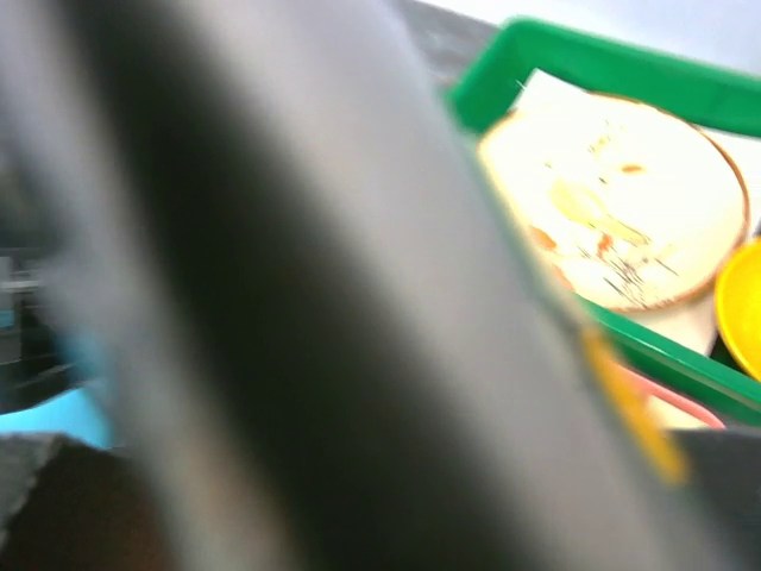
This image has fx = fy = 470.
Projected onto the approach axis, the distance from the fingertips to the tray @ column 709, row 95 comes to 27 centimetres.
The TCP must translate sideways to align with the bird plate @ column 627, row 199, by 20 centimetres to the right.
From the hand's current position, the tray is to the right.
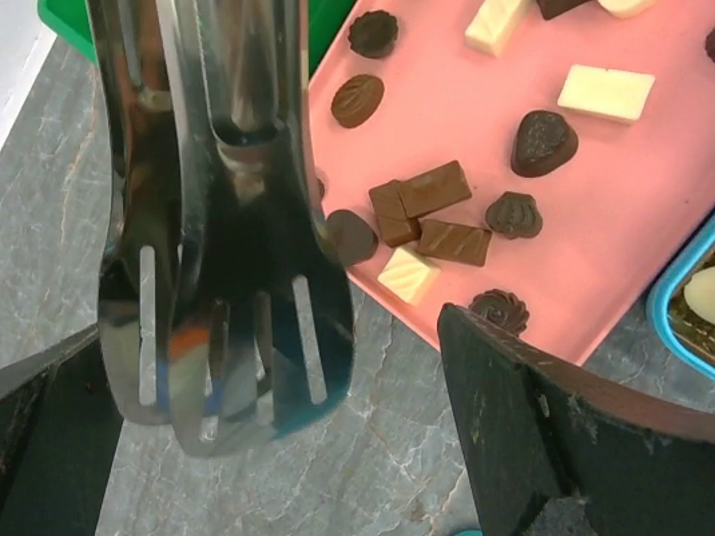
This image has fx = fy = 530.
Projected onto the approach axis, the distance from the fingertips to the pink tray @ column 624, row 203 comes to 10 centimetres.
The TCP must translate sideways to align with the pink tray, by 16 centimetres to the right.
